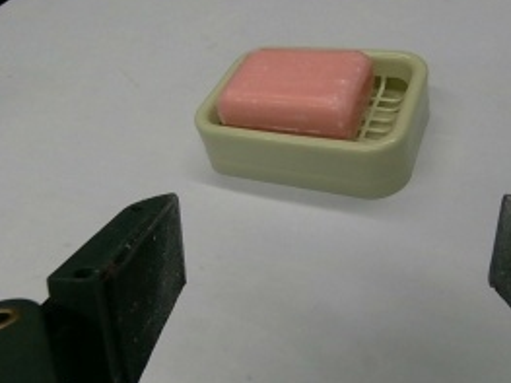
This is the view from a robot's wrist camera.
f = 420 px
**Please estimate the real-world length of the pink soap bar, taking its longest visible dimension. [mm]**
76

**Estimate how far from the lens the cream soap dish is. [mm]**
215

